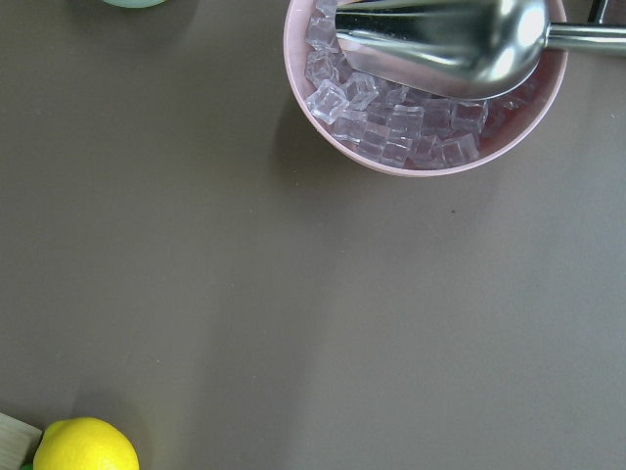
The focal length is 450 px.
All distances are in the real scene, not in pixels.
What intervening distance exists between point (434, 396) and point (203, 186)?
273 mm

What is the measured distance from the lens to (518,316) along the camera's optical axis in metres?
0.383

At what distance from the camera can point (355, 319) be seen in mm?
393

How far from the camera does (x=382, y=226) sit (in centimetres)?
40.0

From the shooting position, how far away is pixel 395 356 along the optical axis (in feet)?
1.270

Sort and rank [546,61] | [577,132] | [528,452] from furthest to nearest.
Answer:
[577,132] → [528,452] → [546,61]

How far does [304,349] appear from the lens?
393mm

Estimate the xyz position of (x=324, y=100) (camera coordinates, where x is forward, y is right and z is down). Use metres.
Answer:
(0.347, 0.008, -0.102)

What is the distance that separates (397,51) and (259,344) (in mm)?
262

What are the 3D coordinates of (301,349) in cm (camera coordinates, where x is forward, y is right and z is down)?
(39.4, -1.1, 10.0)

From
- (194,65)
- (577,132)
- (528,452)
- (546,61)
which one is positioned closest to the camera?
(546,61)

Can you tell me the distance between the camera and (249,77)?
0.423 m

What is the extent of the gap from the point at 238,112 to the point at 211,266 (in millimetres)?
145

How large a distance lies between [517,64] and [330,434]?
1.050 ft

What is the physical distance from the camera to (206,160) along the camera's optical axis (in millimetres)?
418

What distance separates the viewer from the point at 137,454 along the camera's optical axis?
0.394m

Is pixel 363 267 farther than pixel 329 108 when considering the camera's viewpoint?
Yes

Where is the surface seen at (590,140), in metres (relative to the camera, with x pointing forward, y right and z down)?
(0.395, 0.241, -0.081)

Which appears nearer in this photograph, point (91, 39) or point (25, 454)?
point (25, 454)

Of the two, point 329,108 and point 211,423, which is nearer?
point 329,108

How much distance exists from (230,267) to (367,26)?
8.94 inches

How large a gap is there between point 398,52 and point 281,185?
0.151 m

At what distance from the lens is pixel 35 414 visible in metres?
0.404
